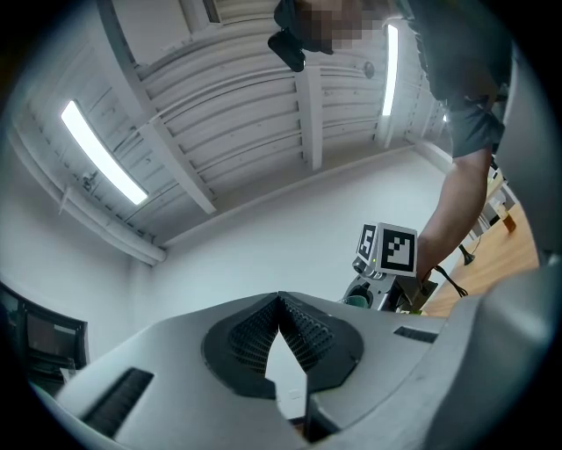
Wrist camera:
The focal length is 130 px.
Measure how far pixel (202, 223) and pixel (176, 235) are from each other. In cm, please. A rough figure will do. 45 cm
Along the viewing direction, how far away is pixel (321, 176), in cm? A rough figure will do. 160 cm
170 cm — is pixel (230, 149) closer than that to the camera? yes
